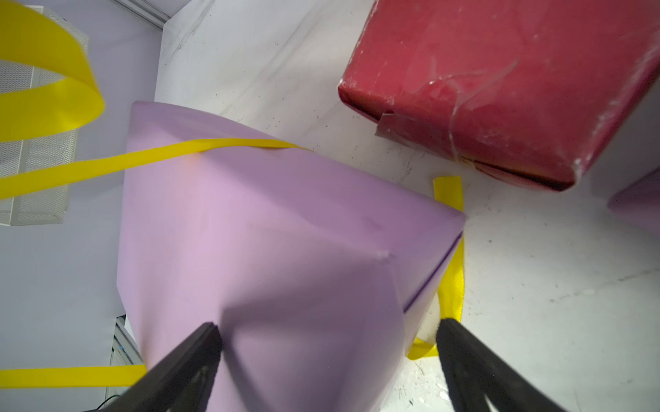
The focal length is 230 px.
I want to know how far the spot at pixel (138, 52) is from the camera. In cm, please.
57.7cm.
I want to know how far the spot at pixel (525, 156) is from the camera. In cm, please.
10.0cm.
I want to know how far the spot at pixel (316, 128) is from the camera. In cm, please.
26.4cm.
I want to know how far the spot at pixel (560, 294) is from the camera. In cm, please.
14.2cm.
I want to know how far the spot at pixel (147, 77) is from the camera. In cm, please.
59.2cm.
